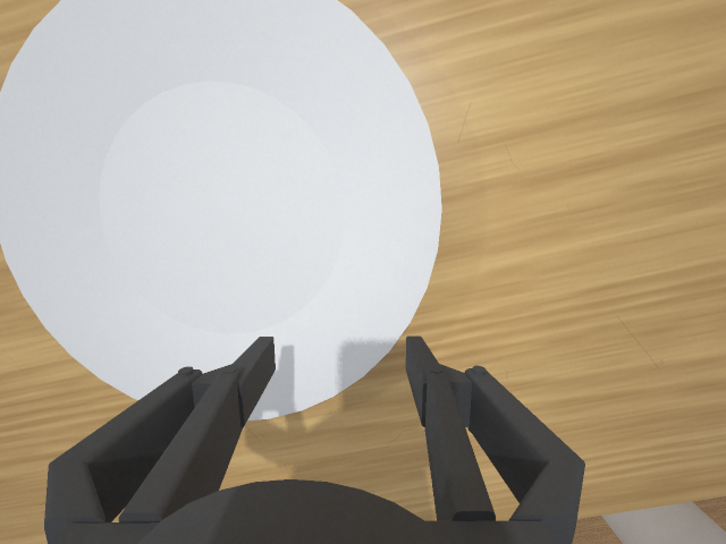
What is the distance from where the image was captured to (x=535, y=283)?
0.19 metres

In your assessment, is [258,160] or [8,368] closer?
[258,160]

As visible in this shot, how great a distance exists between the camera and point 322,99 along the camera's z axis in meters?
0.17

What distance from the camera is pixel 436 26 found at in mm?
169

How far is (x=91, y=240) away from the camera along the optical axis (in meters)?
0.19

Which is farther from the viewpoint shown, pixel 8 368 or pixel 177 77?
pixel 8 368

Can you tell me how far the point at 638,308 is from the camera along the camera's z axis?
0.628 ft

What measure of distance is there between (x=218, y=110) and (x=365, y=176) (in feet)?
0.29

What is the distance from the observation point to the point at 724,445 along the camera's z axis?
0.20m

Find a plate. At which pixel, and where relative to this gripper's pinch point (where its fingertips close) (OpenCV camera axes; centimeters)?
[217,190], offset (-7.4, -8.5, 3.5)

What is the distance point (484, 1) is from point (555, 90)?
0.194 feet

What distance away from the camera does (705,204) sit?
0.589 ft

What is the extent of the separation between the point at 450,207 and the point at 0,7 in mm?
273

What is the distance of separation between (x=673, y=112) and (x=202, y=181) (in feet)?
0.86

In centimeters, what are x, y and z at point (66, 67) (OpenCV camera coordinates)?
(-15.7, -10.8, 16.7)

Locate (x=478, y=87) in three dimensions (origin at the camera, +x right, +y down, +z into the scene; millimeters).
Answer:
(63, -101, 173)

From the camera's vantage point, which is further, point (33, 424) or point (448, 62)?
point (33, 424)

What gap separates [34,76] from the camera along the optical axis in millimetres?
167
